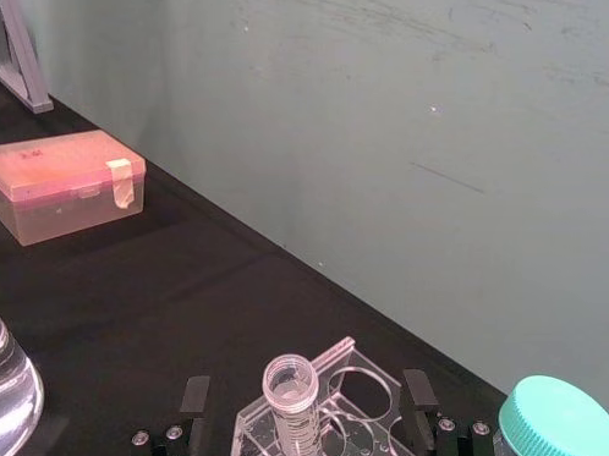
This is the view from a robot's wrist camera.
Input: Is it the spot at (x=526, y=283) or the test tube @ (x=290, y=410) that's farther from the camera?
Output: The spot at (x=526, y=283).
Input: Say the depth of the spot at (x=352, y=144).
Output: About 79.1cm.
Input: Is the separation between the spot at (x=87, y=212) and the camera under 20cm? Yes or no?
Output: No.
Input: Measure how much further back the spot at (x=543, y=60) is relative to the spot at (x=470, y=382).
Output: About 22.8cm.
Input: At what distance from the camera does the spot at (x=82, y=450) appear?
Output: About 24.9cm.
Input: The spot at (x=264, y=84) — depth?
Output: About 87.1cm.
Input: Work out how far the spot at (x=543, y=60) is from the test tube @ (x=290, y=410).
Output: About 56.7cm.
